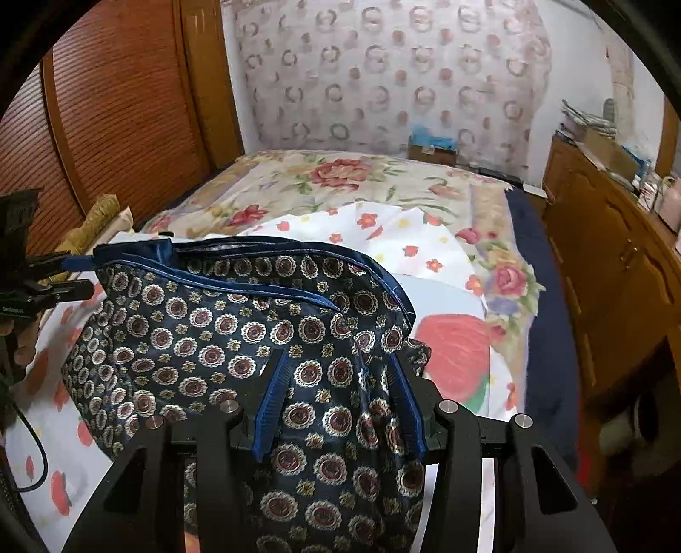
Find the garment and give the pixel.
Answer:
[213,323]

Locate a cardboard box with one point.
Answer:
[432, 153]

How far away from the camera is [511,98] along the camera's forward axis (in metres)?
1.047

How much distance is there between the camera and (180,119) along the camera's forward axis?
86.0cm

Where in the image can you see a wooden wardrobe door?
[115,115]

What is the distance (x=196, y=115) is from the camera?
3.075 ft

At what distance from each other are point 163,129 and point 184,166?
9.07 inches

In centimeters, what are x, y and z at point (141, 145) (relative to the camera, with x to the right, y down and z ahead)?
(-80.6, -59.6, 73.4)

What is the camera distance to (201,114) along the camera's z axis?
0.945 meters

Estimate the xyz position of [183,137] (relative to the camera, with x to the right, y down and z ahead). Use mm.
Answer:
(-722, -719, 925)

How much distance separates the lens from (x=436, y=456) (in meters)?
0.065

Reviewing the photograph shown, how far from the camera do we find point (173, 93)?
0.754 m

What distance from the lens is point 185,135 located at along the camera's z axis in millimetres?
929

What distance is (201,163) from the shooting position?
3.568ft
